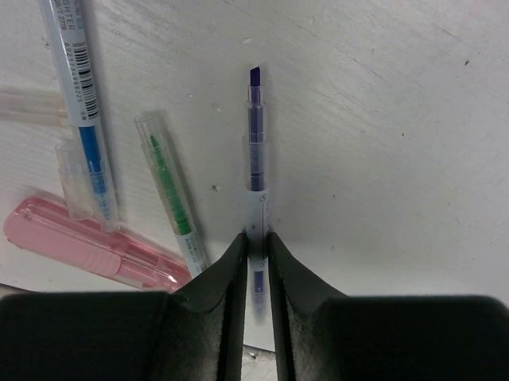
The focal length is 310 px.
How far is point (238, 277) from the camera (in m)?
0.09
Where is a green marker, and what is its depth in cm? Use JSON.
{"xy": [156, 150], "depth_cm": 12.1}
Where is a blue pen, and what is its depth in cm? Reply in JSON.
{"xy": [255, 142], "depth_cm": 11.7}
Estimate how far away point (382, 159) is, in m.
0.12
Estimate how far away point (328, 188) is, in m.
0.13
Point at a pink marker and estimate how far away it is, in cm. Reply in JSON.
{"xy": [40, 226], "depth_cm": 13.1}
